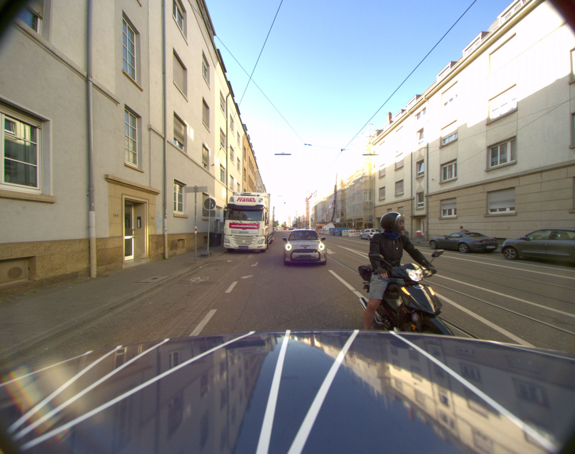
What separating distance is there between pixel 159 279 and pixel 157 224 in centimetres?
348

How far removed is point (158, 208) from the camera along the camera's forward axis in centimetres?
883

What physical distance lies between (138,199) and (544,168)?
20.3m

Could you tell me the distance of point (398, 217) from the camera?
2516cm

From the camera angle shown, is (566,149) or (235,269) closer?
(235,269)

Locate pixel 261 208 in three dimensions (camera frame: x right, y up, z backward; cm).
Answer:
(-157, 119, -1168)

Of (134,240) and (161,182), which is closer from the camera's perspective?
(134,240)

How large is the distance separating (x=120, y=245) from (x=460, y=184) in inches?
877

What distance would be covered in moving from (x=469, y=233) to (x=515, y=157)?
5.72 meters

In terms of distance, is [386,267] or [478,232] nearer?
[386,267]

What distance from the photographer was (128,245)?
25.6ft

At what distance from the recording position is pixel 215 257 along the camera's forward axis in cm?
1053

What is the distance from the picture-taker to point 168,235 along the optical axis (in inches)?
376

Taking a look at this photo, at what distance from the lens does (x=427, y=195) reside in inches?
785

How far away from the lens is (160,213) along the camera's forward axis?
8.93 m

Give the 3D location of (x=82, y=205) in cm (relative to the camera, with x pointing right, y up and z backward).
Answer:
(-550, 63, -538)

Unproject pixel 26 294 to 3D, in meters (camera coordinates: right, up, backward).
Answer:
(-5.42, -1.34, -4.18)

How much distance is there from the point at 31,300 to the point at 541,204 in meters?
21.1

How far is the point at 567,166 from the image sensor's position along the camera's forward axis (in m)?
10.3

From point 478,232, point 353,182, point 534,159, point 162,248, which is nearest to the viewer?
point 162,248

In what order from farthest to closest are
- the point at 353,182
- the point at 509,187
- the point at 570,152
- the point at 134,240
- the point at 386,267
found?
1. the point at 353,182
2. the point at 509,187
3. the point at 570,152
4. the point at 134,240
5. the point at 386,267

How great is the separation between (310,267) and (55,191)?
25.2 ft

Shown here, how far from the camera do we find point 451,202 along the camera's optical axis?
691 inches
